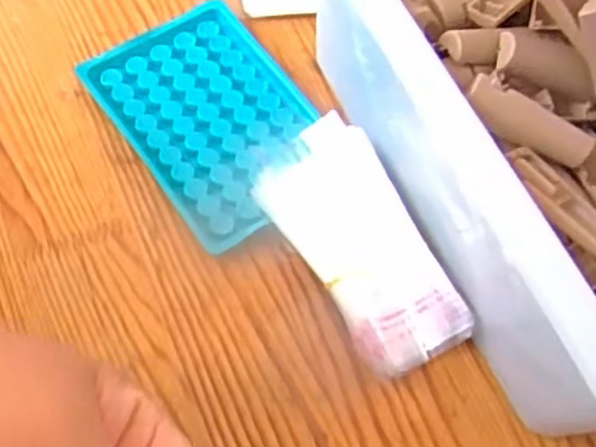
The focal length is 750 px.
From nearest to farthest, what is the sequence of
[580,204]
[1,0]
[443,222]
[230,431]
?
[580,204] < [230,431] < [443,222] < [1,0]

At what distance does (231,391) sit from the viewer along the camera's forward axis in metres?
0.34

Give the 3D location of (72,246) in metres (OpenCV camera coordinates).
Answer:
(-0.109, 0.011, 0.355)

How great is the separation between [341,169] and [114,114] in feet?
0.40

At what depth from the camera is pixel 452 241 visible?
1.170ft

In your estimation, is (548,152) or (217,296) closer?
(548,152)

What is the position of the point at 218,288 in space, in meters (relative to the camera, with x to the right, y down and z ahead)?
(-0.038, 0.031, 0.355)

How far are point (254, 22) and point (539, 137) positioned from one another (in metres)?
0.20

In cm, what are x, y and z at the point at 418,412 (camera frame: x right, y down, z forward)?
(5.3, 8.4, 34.5)

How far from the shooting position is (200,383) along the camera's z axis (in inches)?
13.17

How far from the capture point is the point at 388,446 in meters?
0.34

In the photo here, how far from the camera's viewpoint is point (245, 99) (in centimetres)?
40.4

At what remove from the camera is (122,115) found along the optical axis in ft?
1.27

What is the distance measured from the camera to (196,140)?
38.9 cm

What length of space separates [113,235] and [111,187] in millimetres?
27

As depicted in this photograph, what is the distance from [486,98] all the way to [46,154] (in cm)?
21.7

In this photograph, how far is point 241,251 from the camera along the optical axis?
0.36 meters

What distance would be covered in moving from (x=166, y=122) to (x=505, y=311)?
0.622ft

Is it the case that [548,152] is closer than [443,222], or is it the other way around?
[548,152]

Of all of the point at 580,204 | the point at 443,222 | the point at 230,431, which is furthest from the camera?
the point at 443,222

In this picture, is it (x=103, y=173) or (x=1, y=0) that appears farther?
(x=1, y=0)

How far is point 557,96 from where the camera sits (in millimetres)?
318

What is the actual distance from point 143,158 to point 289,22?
12.5 cm
